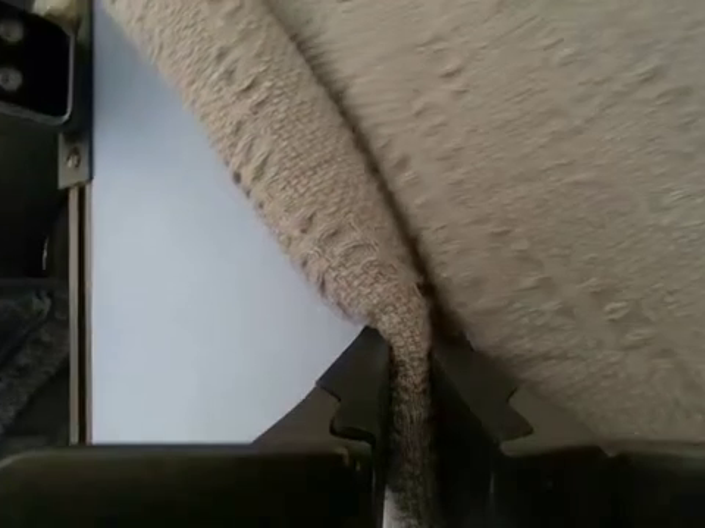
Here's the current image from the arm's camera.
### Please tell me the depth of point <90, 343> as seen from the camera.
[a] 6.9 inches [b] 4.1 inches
a

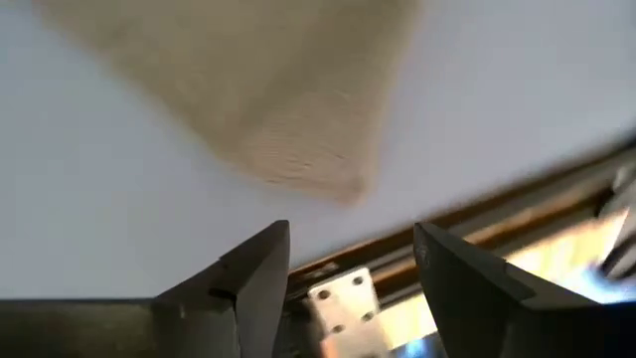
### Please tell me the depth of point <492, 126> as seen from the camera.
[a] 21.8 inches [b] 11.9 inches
b

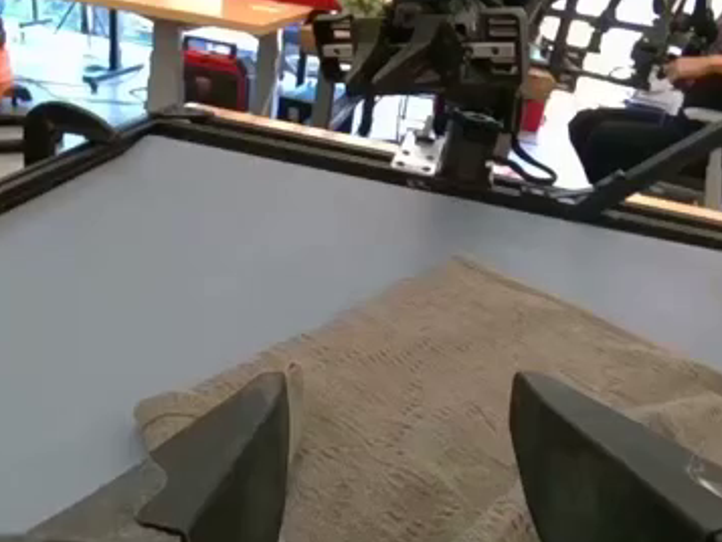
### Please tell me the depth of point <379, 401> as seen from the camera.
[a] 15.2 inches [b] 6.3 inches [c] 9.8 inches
a

